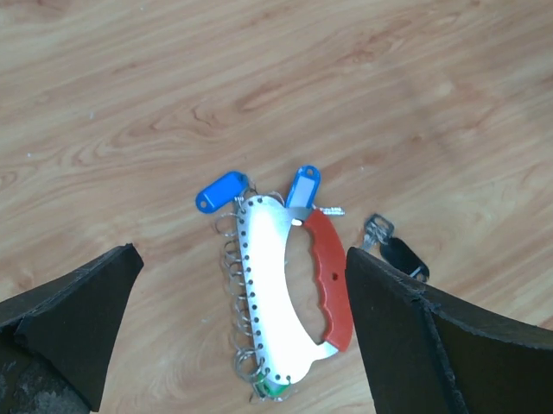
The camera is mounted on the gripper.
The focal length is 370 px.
[request] Tapping the black-tagged key @ x=397, y=254 on its right edge sends it which way, toward the centre or away from the centre of the image?
[reply] toward the centre
[request] If the camera were centred on the blue-headed key @ x=227, y=187 and should pan to centre the red grip, which pan direction would be an error, left or right?
[reply] left
[request] Were the wrist camera rolled upside down about its lens axis, would the black-tagged key @ x=397, y=254 show up to the left or right of the blue-headed key @ x=227, y=187?
[reply] left
[request] Coming at the red grip from the side opposite the gripper: is that from the left or right in the image?
[reply] right
